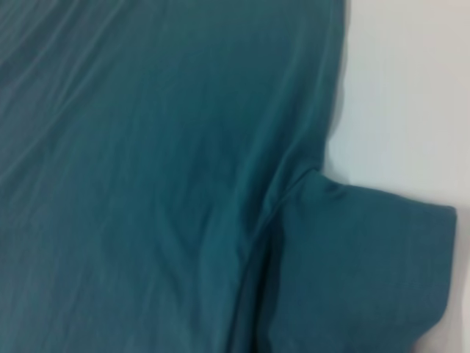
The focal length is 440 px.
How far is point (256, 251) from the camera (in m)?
0.239
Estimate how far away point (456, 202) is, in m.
0.210
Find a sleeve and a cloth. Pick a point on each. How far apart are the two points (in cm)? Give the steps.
Sleeve: pixel (358, 281), depth ≈ 20.9 cm
Cloth: pixel (173, 220), depth ≈ 27.7 cm
Offset in the image plane ≈ 9.9 cm
Depth offset = 27.7 - 20.9 = 6.8 cm
Distance = sqrt(offset in the image plane^2 + depth offset^2) = sqrt(9.9^2 + 6.8^2) = 12.0 cm
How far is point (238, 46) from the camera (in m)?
0.330
